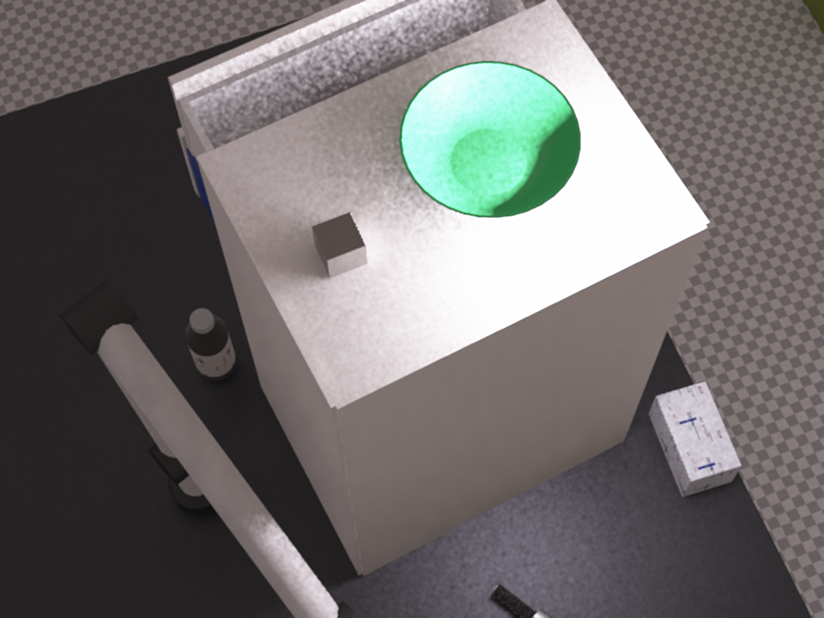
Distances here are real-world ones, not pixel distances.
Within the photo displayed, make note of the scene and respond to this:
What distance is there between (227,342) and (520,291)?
0.662m

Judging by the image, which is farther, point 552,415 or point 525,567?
point 525,567

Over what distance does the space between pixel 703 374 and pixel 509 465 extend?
4.301ft

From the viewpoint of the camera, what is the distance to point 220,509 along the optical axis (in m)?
1.526

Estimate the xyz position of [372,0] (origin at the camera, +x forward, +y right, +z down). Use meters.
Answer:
(1.495, -0.041, -0.319)

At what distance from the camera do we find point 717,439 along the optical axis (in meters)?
1.861

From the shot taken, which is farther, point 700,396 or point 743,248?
point 743,248

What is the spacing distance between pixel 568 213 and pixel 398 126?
0.189 m

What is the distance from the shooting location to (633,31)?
331.8cm

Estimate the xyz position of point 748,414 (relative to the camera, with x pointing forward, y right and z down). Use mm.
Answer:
(2934, 683, 214)

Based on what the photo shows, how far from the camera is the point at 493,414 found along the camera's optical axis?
1541 mm

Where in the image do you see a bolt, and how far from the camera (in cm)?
[517,603], 182.4 cm

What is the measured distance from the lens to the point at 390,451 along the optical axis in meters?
1.475

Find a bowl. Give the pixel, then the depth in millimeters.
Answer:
(490, 139), 1405 millimeters

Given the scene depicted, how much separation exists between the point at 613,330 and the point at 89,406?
2.629 ft

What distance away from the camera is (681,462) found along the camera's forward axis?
1859 millimetres

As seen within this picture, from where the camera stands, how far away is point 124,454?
6.336 ft

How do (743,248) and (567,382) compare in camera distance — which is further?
(743,248)

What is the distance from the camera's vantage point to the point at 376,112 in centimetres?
142.3
